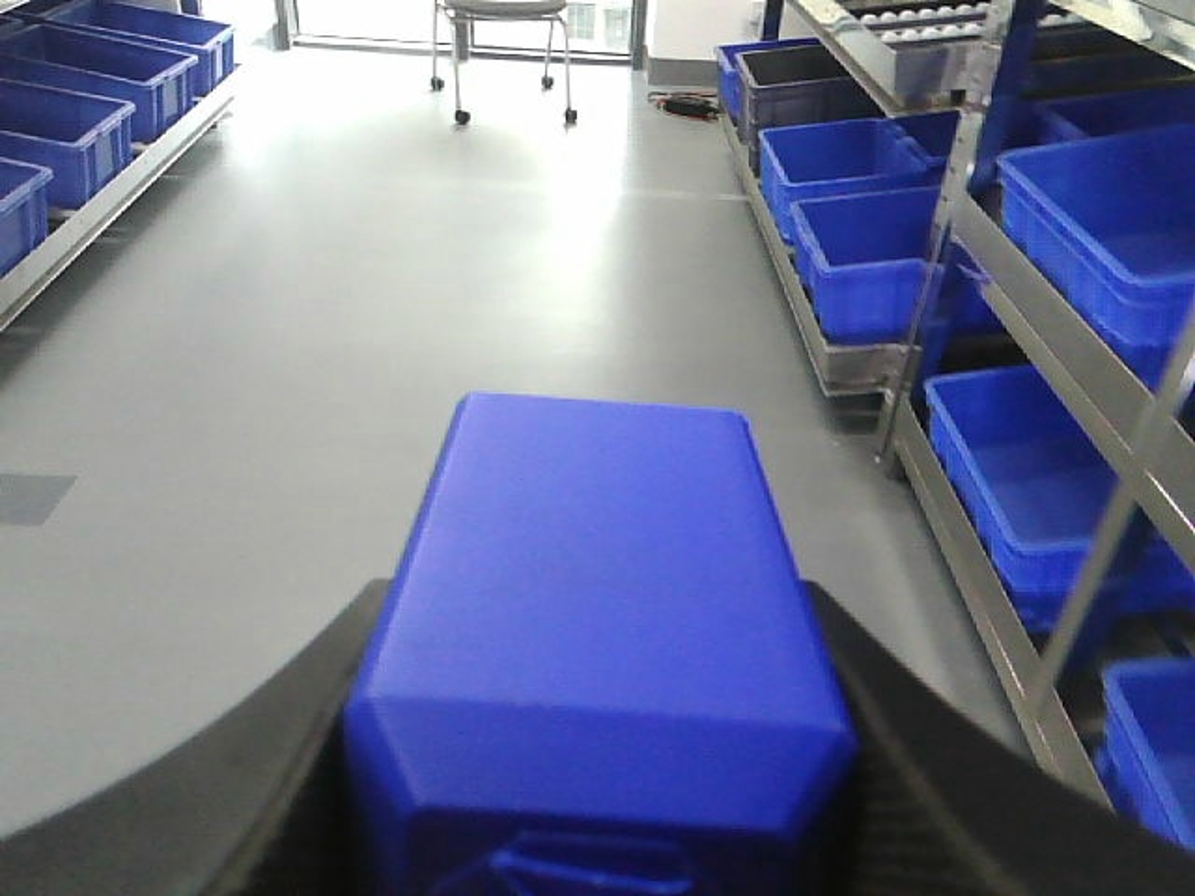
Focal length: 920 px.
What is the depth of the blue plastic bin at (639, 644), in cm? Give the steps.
Physical span ≈ 4.6 cm
Edges: (370, 644), (822, 644)
Span in pixels = 822 - 370 = 452 px
Distance = focal length * physical span / span in pixels = 920 * 4.6 / 452 = 9.4 cm
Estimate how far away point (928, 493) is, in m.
1.580
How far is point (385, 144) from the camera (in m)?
3.353
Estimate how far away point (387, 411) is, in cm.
193.8
